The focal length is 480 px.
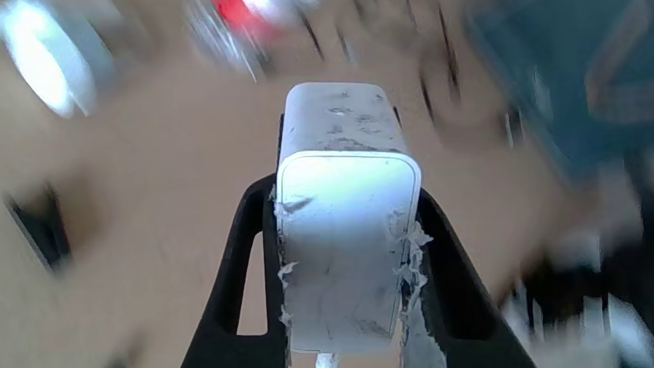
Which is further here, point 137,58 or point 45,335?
point 137,58

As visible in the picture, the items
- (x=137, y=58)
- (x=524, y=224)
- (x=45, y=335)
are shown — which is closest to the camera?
(x=45, y=335)

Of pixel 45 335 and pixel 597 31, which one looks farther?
pixel 597 31

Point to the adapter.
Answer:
(345, 237)

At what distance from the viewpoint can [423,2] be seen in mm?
761

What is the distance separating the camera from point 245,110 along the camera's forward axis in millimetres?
494

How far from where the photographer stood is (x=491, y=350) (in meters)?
0.081

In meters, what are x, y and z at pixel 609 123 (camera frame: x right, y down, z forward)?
(0.409, -0.087, 0.718)

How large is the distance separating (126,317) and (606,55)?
67.6cm

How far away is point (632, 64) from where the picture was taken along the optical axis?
25.79 inches

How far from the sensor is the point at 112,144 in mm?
394

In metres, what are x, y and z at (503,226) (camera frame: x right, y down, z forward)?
(0.260, 0.064, 0.719)

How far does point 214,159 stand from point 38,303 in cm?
19.8

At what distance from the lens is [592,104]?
2.348 feet

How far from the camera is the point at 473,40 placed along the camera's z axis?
0.768 meters

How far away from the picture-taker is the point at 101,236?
1.189ft

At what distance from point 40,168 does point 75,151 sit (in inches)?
1.22

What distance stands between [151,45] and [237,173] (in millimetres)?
146
